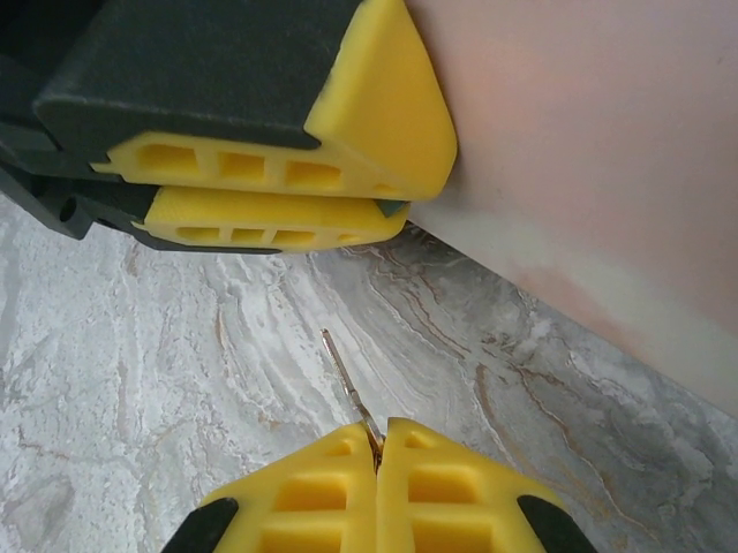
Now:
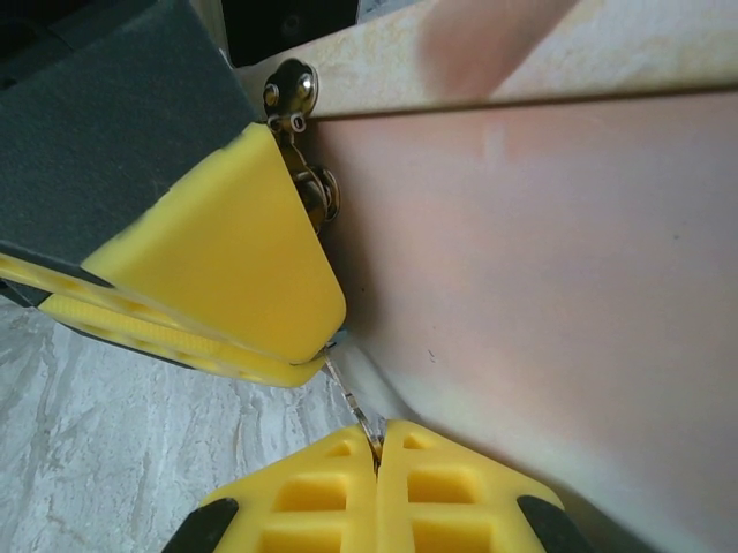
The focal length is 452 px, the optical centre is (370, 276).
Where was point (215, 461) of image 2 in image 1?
[199, 352]
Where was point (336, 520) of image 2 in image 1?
on the gripper
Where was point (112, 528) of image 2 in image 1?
[97, 438]
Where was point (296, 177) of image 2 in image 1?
moved
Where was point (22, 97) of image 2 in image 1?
out of view
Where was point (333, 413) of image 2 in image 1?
[319, 280]
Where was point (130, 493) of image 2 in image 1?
[111, 402]
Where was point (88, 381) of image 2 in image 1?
[36, 313]
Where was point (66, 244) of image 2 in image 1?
moved
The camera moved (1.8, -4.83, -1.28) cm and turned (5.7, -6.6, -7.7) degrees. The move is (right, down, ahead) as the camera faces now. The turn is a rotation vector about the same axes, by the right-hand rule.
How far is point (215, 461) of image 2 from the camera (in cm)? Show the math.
Match in image 1: (199, 352)
Lens distortion: small
Corrected for the turn = (199, 352) rotated by (-5.7, 6.6, 7.7) degrees = (242, 375)
Shift in y = 375 - 461 = -86 px
Pixels from centre = 375 - 276 = 99 px
Depth = (focal length × move down - pixels from centre × move ahead) / shift = (452 × (-4.83) - 99 × (-1.28)) / (-86) = (-2183.16 - (-126.72)) / (-86) = -2056.44 / (-86) = 23.9 cm
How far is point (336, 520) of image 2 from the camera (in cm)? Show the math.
Match in image 1: it moves with the camera, so can't triangulate
Depth by eye ≈ 5.9 cm
